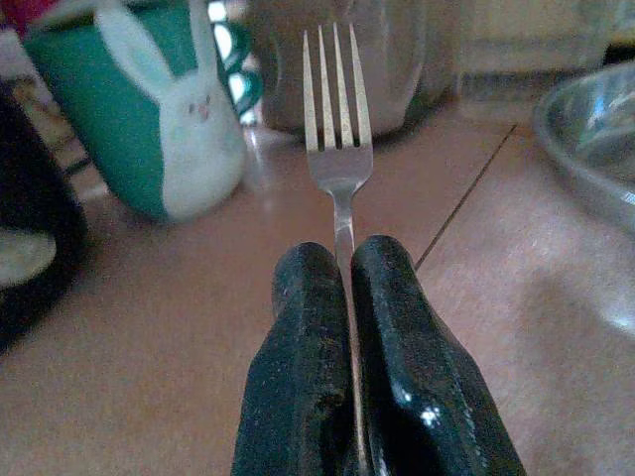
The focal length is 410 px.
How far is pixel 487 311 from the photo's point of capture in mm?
136

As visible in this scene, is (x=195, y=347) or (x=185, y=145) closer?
(x=195, y=347)

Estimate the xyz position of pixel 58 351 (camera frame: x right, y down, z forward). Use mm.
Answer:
(-104, 43, 159)

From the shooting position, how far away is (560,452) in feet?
0.328

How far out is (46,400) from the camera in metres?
0.142

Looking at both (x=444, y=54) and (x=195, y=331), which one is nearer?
(x=195, y=331)

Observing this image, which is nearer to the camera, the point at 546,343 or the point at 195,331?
the point at 546,343

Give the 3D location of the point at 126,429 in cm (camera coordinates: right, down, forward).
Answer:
(-6.2, 6.0, 12.8)

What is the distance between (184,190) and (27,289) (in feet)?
0.252

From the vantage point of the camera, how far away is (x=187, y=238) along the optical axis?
20.2cm

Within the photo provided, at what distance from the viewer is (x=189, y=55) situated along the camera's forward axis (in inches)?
6.64

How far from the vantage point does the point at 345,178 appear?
128mm

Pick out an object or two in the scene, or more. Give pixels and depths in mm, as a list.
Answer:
- rabbit mug (160, 128): 173 mm
- metal fork (341, 172): 129 mm

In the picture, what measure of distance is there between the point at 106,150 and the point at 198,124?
0.142 ft

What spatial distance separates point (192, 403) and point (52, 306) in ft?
0.312

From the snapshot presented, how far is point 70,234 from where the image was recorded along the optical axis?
0.187 metres

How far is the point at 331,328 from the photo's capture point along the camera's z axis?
6.7cm
